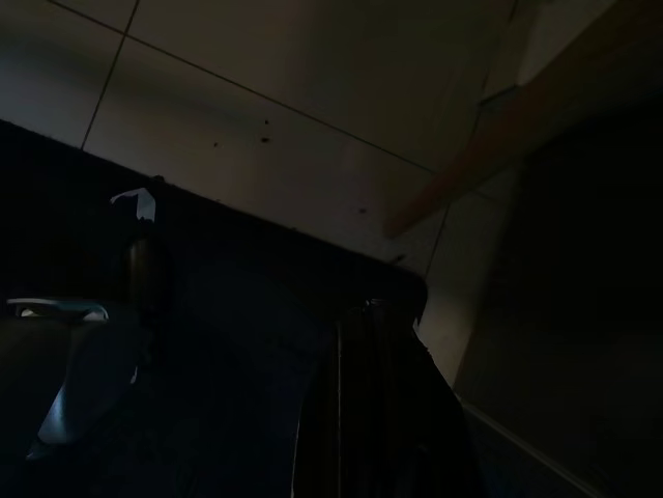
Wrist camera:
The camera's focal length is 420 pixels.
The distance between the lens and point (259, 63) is 0.611 m.
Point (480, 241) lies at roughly 0.681 m from the camera.
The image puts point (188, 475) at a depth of 0.591 m.
